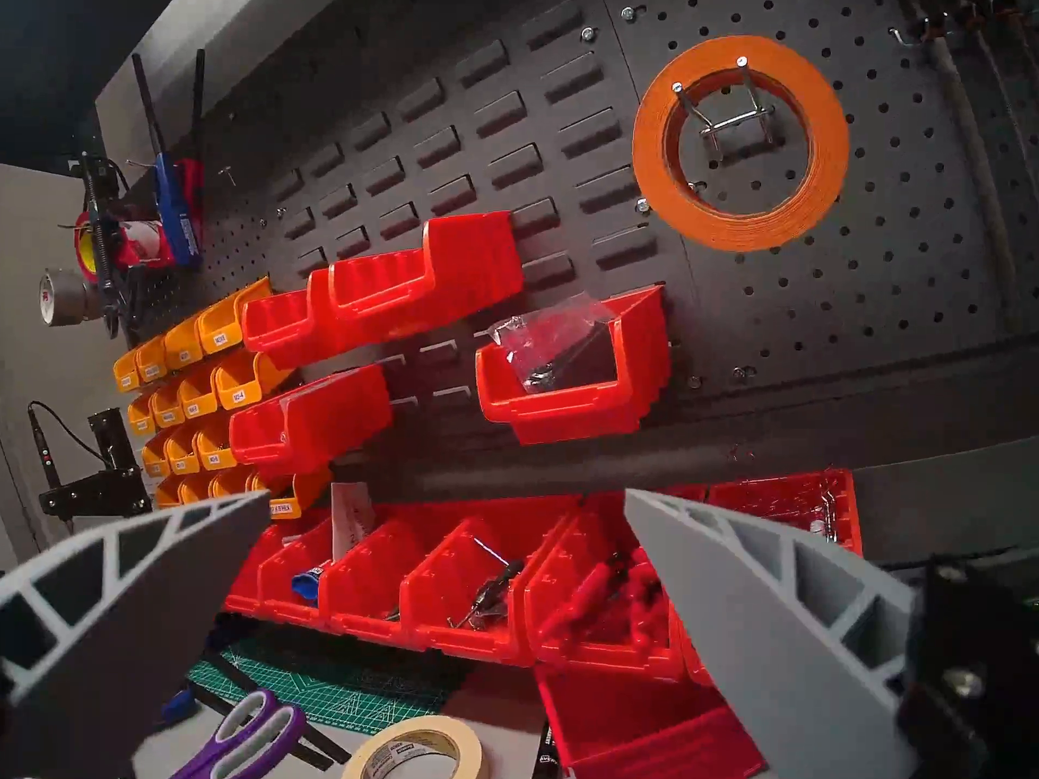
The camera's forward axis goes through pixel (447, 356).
1. Report x, y, z in centimetres for the wide orange tape roll, relative to the camera, with axes x right, y down, z forward.
(13.8, -15.5, 26.3)
